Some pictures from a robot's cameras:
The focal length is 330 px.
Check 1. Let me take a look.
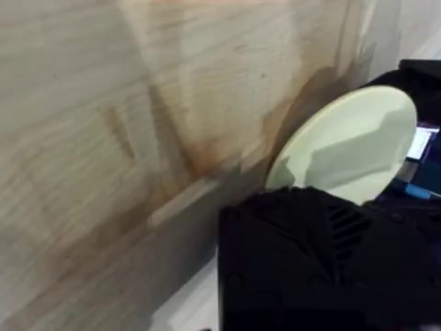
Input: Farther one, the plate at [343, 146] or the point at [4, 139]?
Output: The plate at [343, 146].
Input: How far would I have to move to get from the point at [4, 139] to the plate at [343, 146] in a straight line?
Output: 6.8 inches.
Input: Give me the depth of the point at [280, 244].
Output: 5.6 inches.
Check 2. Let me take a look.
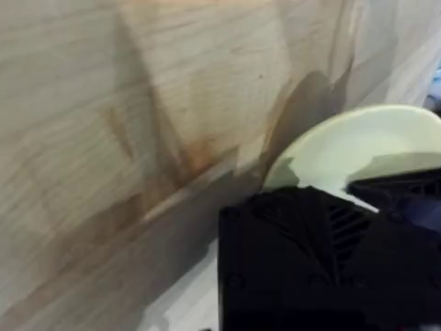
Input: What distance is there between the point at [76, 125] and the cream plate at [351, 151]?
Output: 6.3 inches.
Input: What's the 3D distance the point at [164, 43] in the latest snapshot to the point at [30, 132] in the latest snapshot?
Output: 1.8 inches.
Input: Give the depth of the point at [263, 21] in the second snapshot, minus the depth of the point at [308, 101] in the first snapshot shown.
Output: -2.7 inches.
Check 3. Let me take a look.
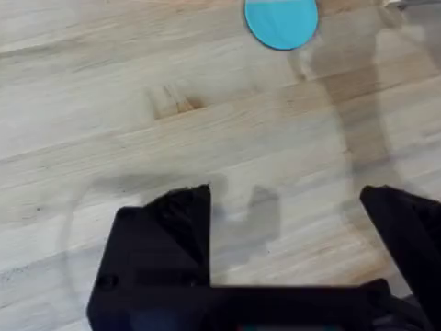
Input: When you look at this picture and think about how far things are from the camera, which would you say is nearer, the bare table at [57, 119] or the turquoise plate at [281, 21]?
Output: The bare table.
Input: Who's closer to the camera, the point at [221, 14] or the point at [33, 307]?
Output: The point at [33, 307].
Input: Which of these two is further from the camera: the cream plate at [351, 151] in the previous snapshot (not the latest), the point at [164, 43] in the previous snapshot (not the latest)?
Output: The cream plate at [351, 151] in the previous snapshot (not the latest).
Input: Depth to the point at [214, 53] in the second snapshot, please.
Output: 4.6 inches.
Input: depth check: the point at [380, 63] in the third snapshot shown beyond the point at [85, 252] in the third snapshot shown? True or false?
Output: True.
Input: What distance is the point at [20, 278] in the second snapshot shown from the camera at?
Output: 3.5 inches.
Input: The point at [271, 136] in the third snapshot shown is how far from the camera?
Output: 19.6 inches.
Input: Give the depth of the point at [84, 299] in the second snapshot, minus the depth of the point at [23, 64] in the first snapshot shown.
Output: 1.8 inches.
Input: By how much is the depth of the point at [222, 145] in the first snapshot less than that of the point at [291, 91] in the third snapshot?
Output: 14.6 inches.
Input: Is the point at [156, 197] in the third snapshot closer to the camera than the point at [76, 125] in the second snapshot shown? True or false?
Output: False.
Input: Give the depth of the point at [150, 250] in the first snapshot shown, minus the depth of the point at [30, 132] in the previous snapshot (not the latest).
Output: 2.0 inches.
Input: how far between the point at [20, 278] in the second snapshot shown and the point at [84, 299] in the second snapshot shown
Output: 1.1 inches.
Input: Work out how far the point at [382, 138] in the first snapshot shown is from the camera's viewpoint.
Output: 8.0 inches.
